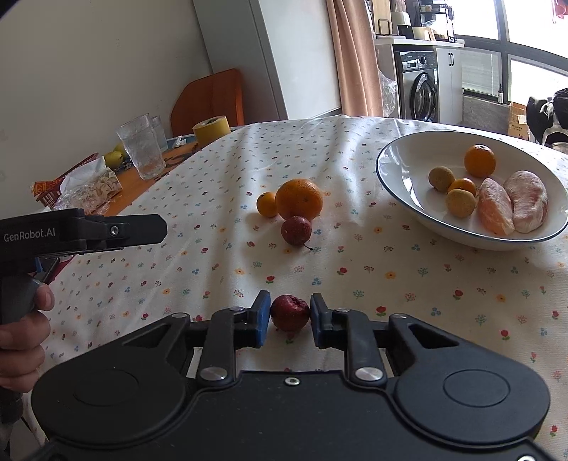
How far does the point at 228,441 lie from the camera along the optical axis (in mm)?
36

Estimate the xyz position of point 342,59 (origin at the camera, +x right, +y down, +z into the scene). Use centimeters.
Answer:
(22.5, -78.2, 98.3)

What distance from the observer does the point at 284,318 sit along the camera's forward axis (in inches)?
5.08

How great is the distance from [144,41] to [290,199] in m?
1.327

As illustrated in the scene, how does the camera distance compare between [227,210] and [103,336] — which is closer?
[103,336]

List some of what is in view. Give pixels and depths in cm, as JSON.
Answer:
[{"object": "desk", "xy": [390, 283], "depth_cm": 17.6}, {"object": "small orange", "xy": [266, 204], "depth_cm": 25.9}]

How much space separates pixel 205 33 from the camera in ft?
3.284

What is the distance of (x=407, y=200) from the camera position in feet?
0.715

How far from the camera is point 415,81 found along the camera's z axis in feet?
4.501

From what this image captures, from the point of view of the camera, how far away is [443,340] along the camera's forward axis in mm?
68

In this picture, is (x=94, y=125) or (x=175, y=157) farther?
(x=94, y=125)

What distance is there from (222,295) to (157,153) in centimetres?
40.6

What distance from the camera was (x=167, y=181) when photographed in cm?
40.3

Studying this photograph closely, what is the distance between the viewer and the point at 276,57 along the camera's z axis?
2.728 ft

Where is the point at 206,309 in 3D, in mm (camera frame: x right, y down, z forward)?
(-66, 58, 191)

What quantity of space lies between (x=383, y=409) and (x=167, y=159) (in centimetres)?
63.3

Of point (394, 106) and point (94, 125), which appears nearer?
point (94, 125)

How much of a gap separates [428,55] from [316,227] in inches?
76.15
